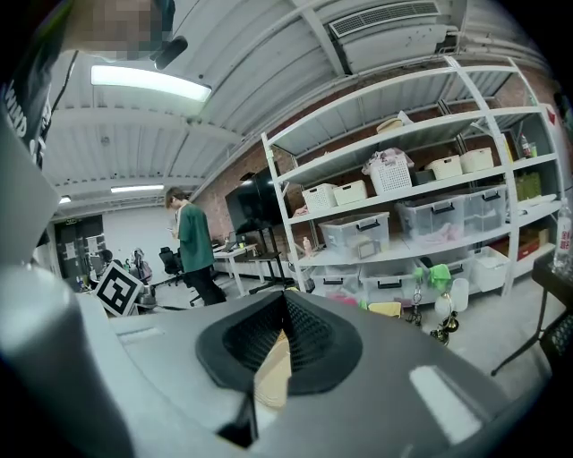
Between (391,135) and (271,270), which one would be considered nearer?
(391,135)

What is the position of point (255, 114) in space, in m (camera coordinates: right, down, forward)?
(-0.460, -1.792, 1.818)

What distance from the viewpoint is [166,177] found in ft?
8.363

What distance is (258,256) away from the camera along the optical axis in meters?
1.829

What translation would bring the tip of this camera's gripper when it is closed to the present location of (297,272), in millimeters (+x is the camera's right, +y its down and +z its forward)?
(140, 407, 1177)

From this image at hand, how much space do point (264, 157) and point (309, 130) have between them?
3.482ft

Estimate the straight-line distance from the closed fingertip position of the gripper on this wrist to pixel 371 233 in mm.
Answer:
961

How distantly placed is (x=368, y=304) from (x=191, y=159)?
3676 millimetres

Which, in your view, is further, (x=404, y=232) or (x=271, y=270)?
(x=271, y=270)

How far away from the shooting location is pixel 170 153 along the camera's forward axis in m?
1.944

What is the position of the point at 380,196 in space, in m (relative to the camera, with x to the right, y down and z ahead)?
(0.658, -0.198, 0.798)

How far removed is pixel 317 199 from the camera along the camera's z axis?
44.94 inches

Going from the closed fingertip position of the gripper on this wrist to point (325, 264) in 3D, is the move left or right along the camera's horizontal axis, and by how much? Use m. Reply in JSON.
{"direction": "right", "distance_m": 0.355}

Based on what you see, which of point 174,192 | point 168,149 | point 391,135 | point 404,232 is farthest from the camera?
point 168,149

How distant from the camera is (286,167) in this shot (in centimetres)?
186.6

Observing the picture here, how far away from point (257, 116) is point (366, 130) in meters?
1.682

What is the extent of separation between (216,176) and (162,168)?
125.2cm

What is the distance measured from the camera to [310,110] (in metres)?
1.503

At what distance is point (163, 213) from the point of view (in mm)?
3663

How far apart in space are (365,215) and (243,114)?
2238mm

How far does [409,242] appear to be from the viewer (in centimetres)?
83.1

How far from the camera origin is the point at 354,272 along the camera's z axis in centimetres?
99.4

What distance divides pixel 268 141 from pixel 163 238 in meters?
4.669

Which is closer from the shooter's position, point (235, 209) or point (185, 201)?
point (185, 201)

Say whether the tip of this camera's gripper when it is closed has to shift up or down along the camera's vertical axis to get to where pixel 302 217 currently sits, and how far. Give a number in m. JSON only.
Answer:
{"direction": "up", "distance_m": 0.120}

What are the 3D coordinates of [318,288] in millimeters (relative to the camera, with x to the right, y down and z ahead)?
(313, 579, 1158)

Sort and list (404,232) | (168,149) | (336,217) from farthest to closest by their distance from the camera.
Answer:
(168,149)
(336,217)
(404,232)
